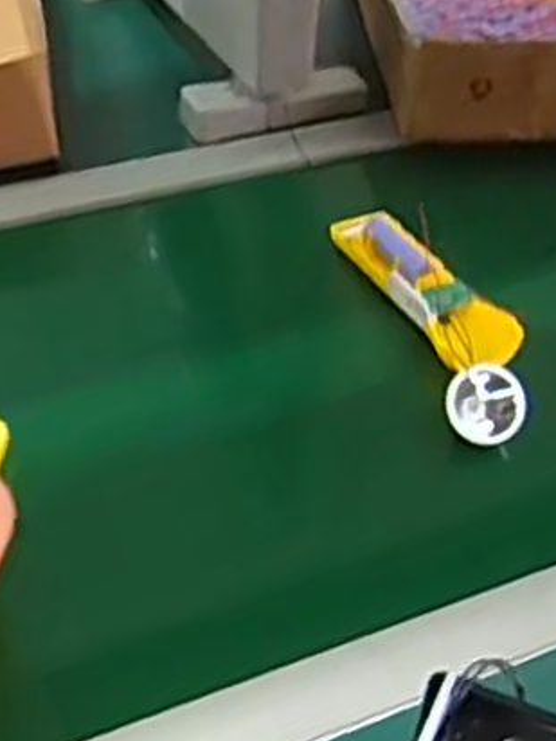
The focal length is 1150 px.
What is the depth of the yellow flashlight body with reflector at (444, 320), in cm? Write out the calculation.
Opposite edges: (369, 212), (514, 438)
Real size ≈ 17.1 cm
Size in pixels = √((514 - 369)² + (438 - 212)²) = 269 px
Distance from the camera = focal length × real size / size in pixels = 1150 × 17.1 / 269 = 73.1 cm
